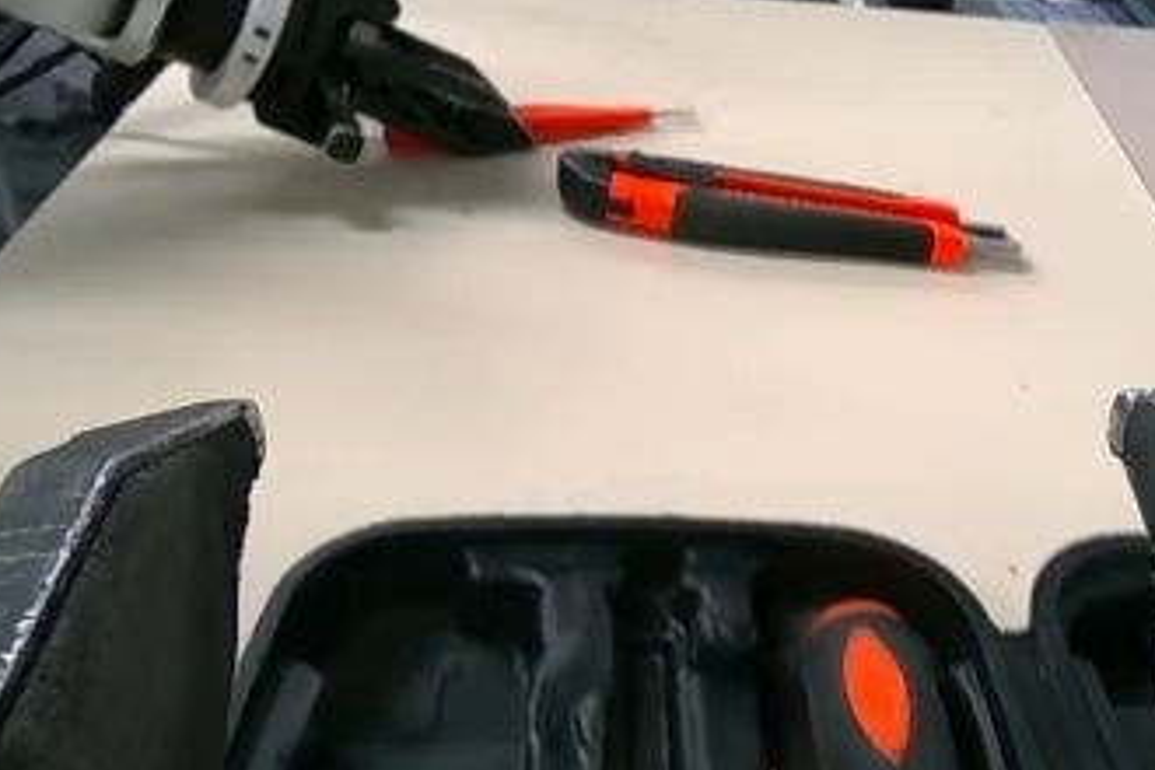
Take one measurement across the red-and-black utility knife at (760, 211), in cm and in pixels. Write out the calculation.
Real span ≈ 15.5 cm
Endpoints: (563, 183), (1013, 248)
Apparent span = √((1013 − 563)² + (248 − 183)²) = 455 px
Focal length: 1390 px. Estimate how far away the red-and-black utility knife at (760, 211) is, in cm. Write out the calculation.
Depth = focal length × real span ÷ apparent span = 1390 × 15.5 ÷ 455 = 47.4 cm
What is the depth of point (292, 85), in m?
0.453
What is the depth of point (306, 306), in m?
0.403
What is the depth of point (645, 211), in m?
0.454
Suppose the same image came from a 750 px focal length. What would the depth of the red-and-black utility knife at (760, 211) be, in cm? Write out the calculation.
Depth = focal length × real span ÷ apparent span = 750 × 15.5 ÷ 455 = 25.5 cm
